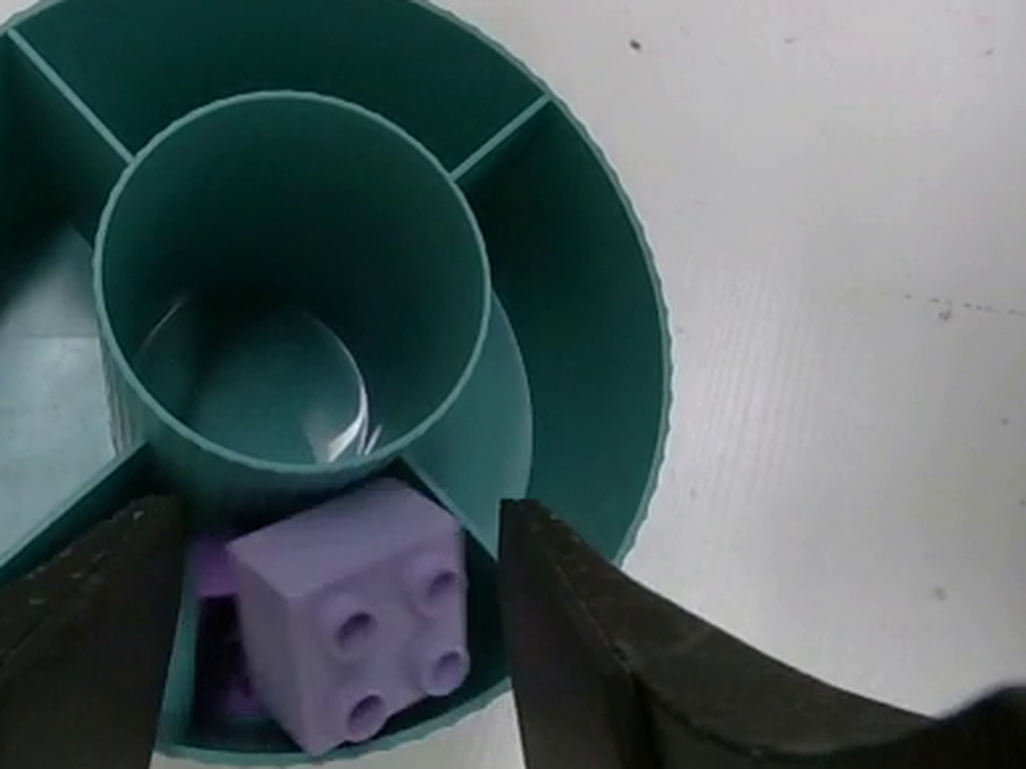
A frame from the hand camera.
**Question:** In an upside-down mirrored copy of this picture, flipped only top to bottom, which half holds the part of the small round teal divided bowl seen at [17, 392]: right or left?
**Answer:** Left

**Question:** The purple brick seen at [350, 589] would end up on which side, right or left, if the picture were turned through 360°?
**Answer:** Left

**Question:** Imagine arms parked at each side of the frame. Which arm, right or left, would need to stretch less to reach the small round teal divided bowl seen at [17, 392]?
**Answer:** Left

